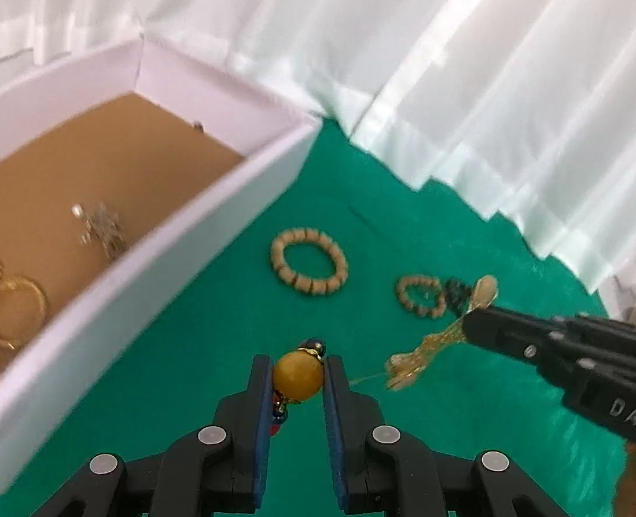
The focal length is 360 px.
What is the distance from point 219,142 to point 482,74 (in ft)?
1.333

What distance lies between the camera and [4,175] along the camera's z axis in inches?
11.49

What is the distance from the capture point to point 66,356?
16.7cm

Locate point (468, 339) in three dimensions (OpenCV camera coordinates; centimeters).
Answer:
(7.5, 3.9, 16.3)

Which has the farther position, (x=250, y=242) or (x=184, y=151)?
(x=184, y=151)

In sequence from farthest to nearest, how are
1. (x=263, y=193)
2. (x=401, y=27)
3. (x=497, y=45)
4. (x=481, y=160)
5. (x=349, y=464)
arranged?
(x=481, y=160) → (x=401, y=27) → (x=497, y=45) → (x=263, y=193) → (x=349, y=464)

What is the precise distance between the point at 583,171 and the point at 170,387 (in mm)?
768

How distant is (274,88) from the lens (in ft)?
1.850

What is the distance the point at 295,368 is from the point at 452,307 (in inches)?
14.96

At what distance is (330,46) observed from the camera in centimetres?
50.8

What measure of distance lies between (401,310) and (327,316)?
0.330ft

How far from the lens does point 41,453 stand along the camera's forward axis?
17.9 cm

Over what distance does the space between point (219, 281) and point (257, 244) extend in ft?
0.221

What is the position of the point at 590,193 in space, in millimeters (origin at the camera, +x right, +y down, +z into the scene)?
(545, -135, 551)

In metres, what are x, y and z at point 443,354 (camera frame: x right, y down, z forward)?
(0.152, 0.113, 0.400)

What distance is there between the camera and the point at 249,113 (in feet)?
1.376

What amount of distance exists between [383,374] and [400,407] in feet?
0.127

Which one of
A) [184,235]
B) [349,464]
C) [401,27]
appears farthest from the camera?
[401,27]

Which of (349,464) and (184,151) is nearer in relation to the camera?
(349,464)

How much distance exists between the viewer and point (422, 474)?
0.212 feet

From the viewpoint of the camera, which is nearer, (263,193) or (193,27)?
(263,193)

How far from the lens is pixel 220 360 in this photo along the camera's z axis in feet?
0.965

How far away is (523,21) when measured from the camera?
1.230ft
